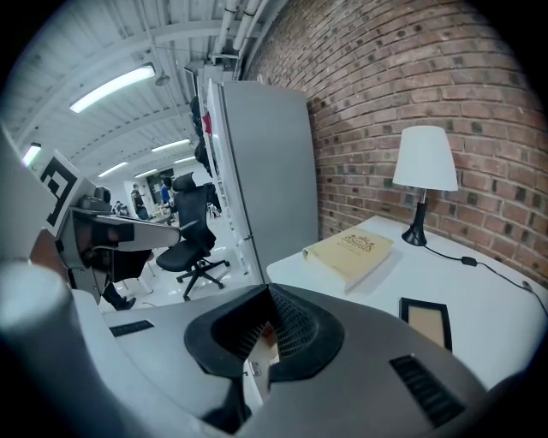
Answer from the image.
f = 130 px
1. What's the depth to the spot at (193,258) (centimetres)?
97.8 centimetres
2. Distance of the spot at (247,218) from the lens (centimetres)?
65.9 centimetres
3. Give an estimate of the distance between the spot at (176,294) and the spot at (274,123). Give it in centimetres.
177.2 centimetres
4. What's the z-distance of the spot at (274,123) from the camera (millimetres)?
586 millimetres
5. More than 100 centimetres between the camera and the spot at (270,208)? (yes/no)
no
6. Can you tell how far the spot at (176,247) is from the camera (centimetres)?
110.7 centimetres
